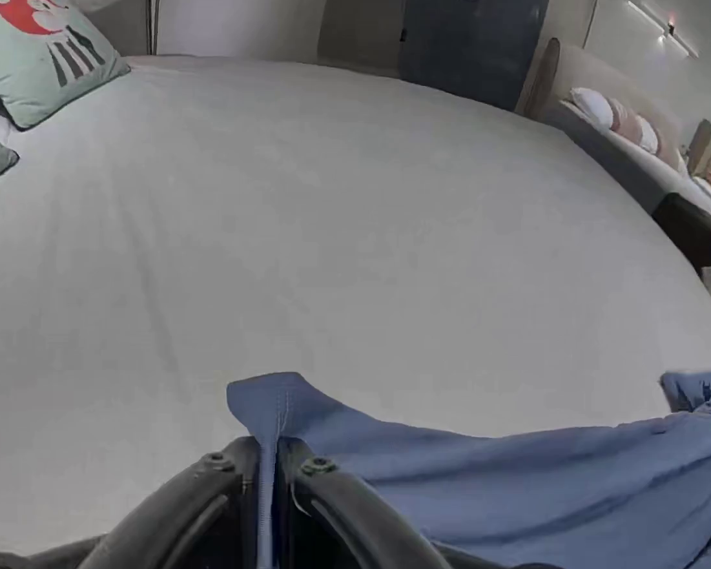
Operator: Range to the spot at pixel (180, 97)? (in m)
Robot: Approximately 0.610 m
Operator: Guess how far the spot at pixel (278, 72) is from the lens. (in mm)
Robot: Approximately 858 mm
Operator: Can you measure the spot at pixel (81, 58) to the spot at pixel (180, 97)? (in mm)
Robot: Approximately 269 mm
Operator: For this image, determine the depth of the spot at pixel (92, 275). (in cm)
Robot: Approximately 26.4 cm
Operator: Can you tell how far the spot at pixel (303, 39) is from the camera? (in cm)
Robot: Approximately 212.5 cm
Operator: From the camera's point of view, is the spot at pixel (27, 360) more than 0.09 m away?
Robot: Yes
